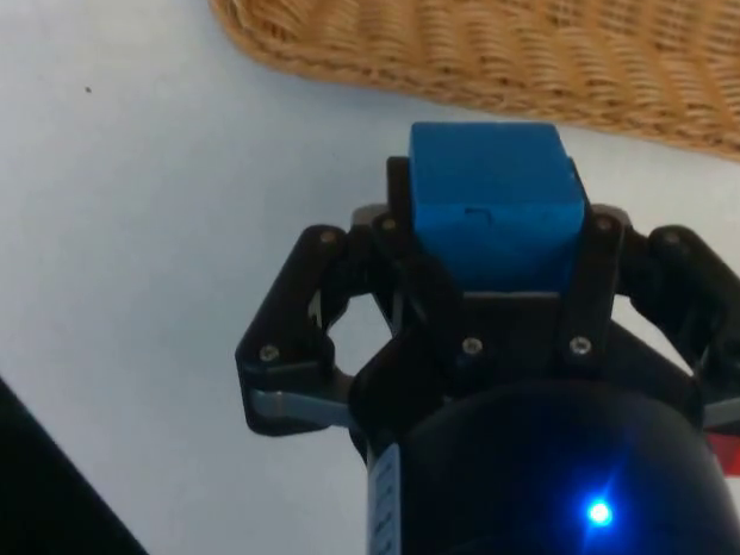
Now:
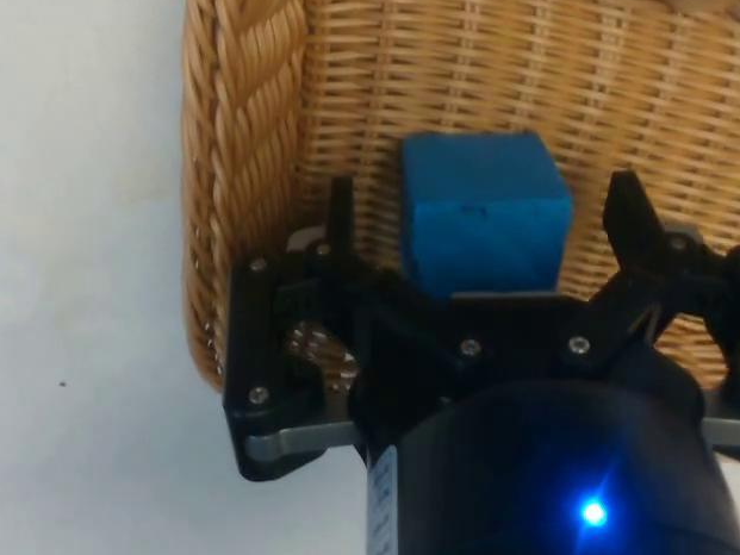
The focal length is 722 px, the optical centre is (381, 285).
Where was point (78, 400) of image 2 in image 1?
[102, 111]
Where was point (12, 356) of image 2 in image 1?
[45, 57]
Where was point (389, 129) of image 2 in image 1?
out of view
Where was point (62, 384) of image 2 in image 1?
[87, 90]
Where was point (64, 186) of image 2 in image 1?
out of view
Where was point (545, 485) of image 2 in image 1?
on the gripper
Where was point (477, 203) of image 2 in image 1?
moved
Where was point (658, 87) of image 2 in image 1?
out of view
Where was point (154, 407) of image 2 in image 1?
[171, 125]
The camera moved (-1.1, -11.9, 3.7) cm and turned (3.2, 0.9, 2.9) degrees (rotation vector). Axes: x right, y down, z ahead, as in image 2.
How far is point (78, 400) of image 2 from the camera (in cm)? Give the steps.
Match in image 1: (102, 111)
Lens distortion: small
Corrected for the turn = (102, 111) rotated by (-3.2, -0.9, -2.9) degrees = (85, 167)
Shift in y = 167 - 400 = -233 px
Pixels from centre = 167 - 285 = -118 px
Depth = (focal length * move down - pixels from centre * move ahead) / shift = (722 * (-11.9) - (-118) * 3.7) / (-233) = (-8591.8 - (-436.6)) / (-233) = -8155.2 / (-233) = 35.0 cm
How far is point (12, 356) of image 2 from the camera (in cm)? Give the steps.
Match in image 1: (45, 57)
Lens distortion: small
Corrected for the turn = (45, 57) rotated by (-3.2, -0.9, -2.9) degrees = (26, 116)
Shift in y = 116 - 356 = -240 px
Pixels from centre = 116 - 285 = -169 px
Depth = (focal length * move down - pixels from centre * move ahead) / shift = (722 * (-11.9) - (-169) * 3.7) / (-240) = (-8591.8 - (-625.3)) / (-240) = -7966.5 / (-240) = 33.2 cm
